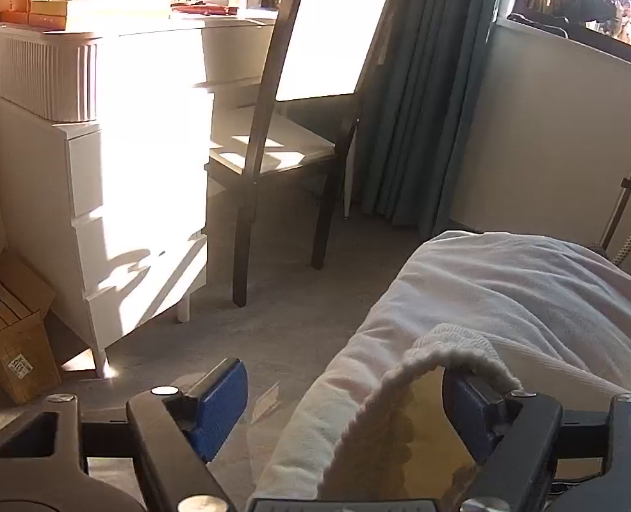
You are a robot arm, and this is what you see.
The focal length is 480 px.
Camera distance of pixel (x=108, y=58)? 680 mm
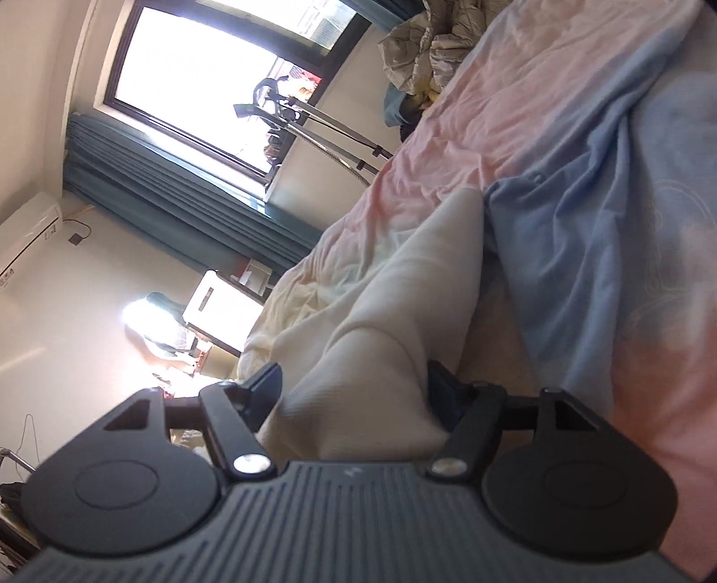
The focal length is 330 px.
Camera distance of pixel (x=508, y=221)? 214 mm
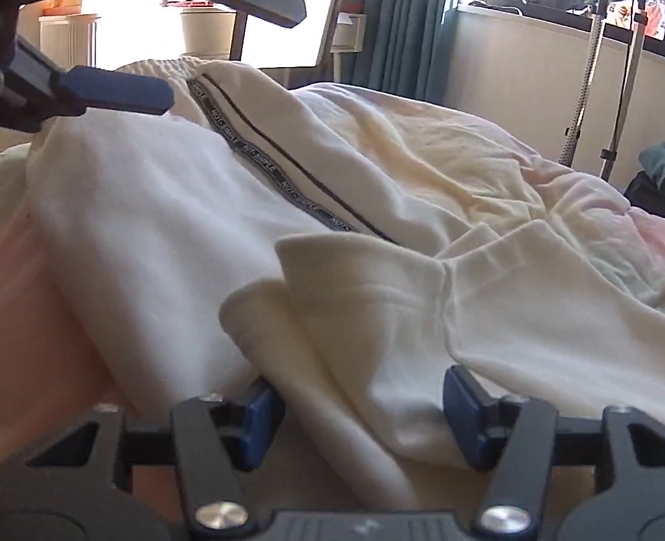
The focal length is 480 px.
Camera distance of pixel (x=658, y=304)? 314 mm
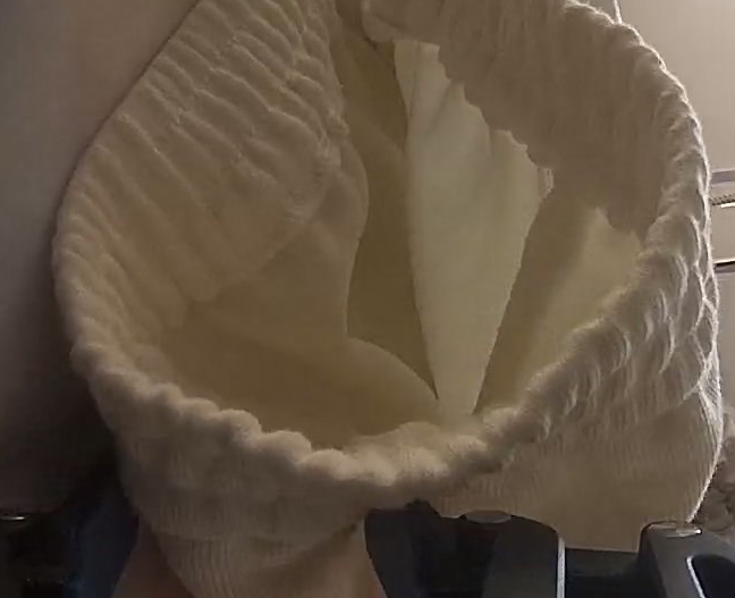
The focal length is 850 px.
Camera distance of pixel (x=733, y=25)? 1565 mm
